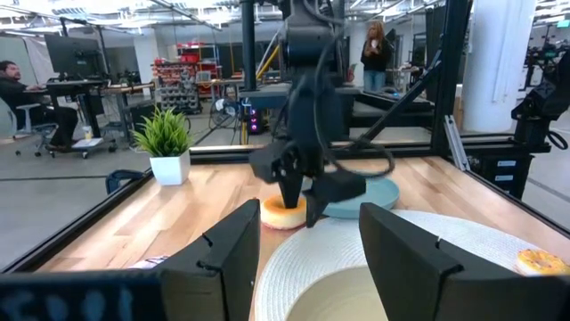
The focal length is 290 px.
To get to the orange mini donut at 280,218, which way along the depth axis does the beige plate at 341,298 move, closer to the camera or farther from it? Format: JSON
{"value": "farther"}

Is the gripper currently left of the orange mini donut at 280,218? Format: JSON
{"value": false}

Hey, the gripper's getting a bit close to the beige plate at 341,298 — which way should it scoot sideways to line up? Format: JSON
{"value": "right"}

